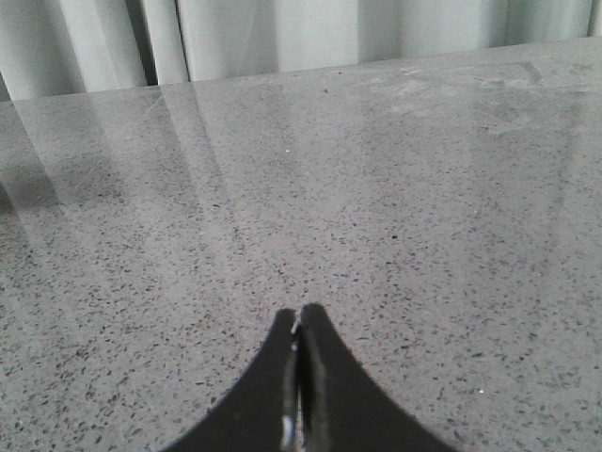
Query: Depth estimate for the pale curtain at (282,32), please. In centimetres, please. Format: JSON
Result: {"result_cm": 60.7}
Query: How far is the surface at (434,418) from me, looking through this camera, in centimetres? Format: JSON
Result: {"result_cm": 16.5}
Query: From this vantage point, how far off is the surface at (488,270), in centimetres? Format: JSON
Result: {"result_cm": 22.9}
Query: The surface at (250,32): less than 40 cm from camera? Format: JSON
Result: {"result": false}
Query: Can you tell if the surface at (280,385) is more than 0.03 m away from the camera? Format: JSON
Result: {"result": true}
